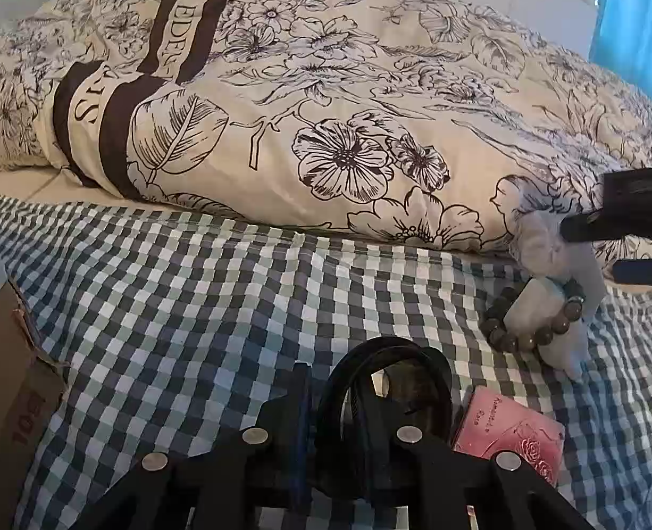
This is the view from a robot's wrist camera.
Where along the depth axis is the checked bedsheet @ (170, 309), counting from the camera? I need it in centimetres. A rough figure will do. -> Approx. 18 centimetres.
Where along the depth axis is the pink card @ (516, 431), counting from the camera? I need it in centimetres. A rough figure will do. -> Approx. 13 centimetres.
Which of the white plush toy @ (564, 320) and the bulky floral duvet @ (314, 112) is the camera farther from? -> The bulky floral duvet.
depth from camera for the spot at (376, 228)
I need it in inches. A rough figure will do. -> Approx. 9 inches.
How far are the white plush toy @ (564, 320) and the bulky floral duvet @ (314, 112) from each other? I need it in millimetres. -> Approx. 233 millimetres.
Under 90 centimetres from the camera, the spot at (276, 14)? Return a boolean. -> True
